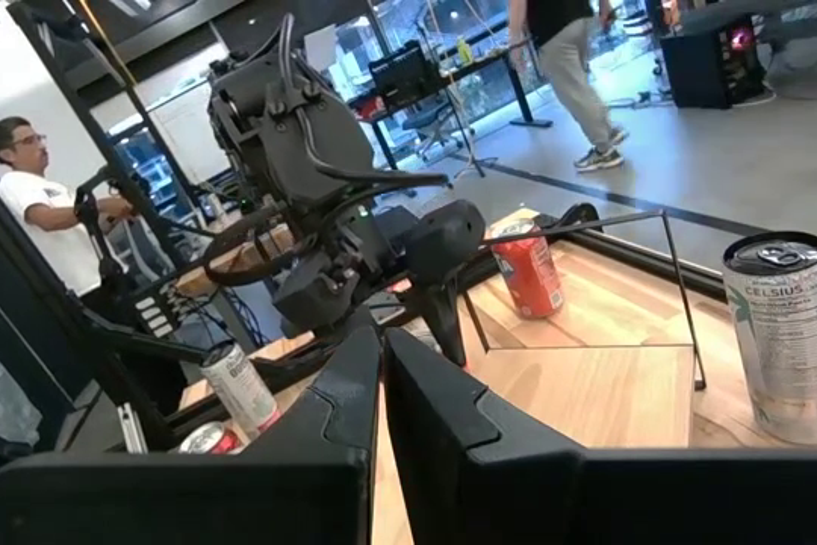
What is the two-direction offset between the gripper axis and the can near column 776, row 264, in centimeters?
25.9 centimeters to the right and 4.7 centimeters down.
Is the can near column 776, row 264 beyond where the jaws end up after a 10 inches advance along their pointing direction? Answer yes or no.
No.
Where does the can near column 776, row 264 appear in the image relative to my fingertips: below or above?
Above.
